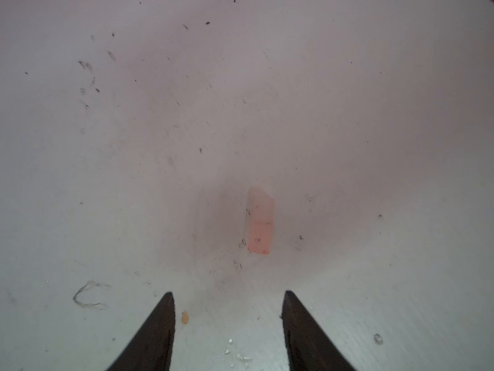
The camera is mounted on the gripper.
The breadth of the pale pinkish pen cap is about 2 centimetres.
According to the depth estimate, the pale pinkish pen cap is 15 centimetres from the camera.
